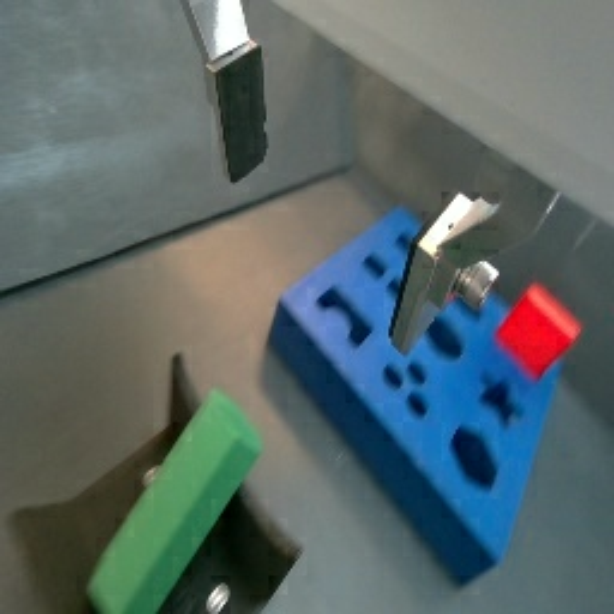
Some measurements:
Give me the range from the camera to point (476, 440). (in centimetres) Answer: ~32.1 centimetres
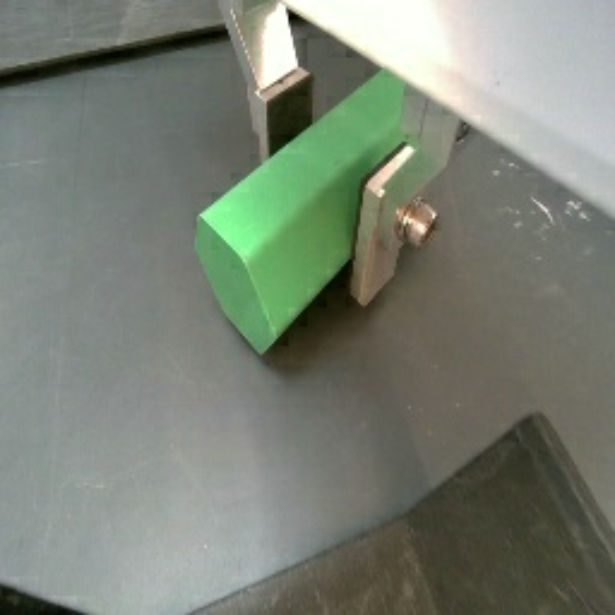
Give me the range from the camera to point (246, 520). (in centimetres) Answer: ~11.0 centimetres
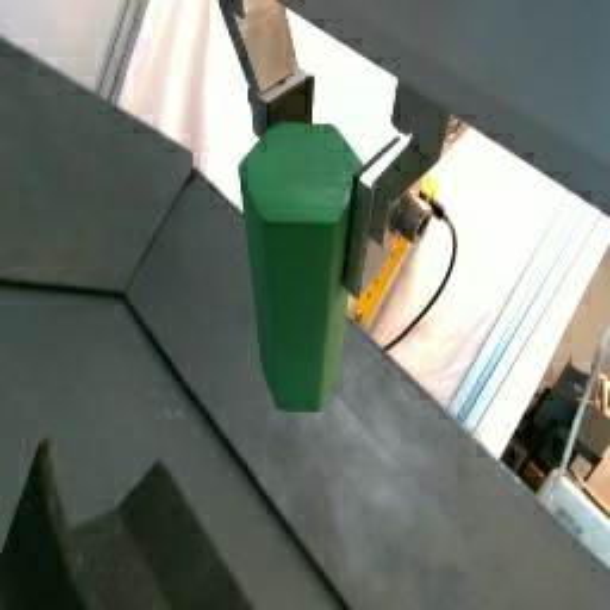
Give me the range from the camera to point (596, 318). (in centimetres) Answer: ~371.3 centimetres
